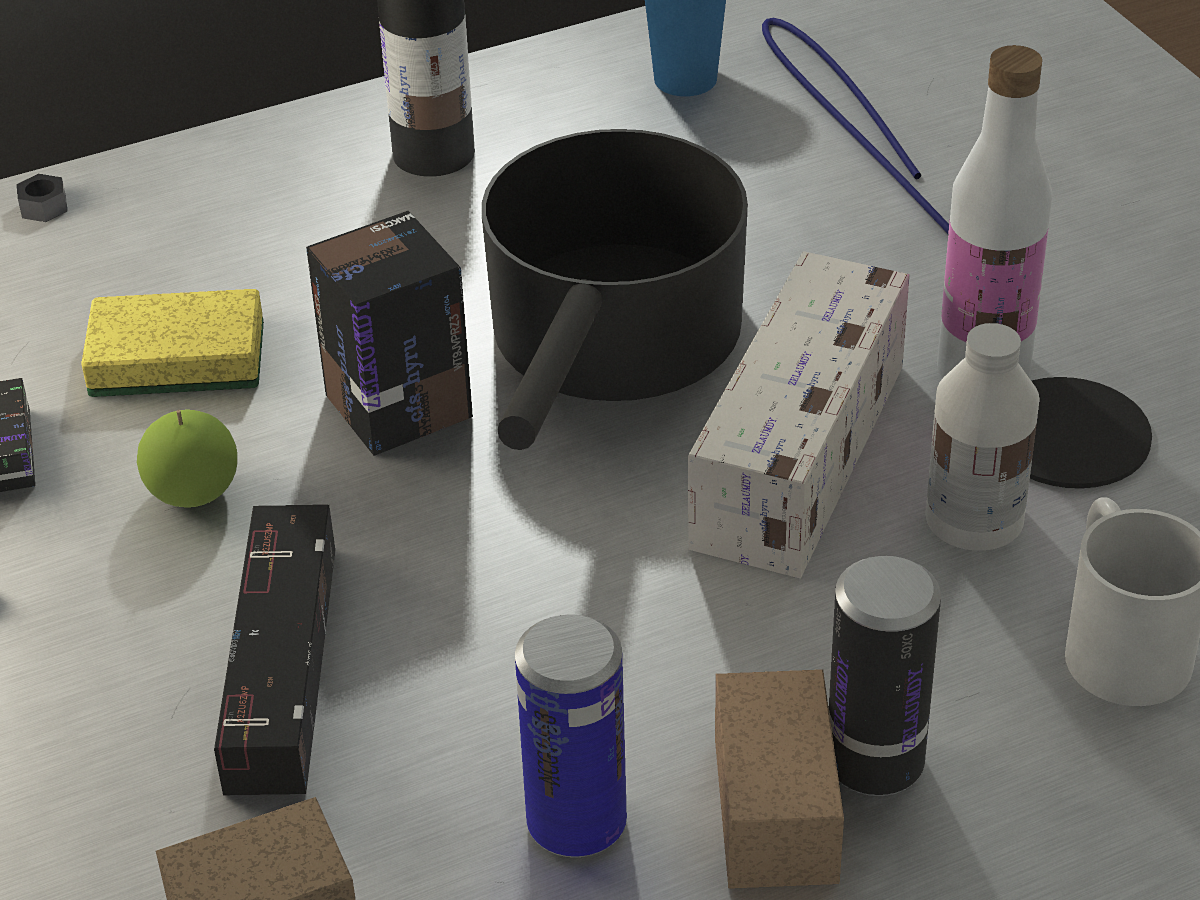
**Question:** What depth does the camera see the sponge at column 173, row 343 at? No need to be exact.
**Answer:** Around 1.5 meters

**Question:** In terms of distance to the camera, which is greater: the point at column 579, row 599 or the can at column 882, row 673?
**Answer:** The point at column 579, row 599

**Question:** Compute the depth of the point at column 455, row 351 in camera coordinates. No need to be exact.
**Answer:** Around 1.5 meters

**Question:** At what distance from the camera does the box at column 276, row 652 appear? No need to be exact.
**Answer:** Around 1.3 meters

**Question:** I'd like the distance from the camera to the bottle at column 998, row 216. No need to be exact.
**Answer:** Around 1.4 meters

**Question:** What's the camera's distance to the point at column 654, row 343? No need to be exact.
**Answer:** Around 1.5 meters

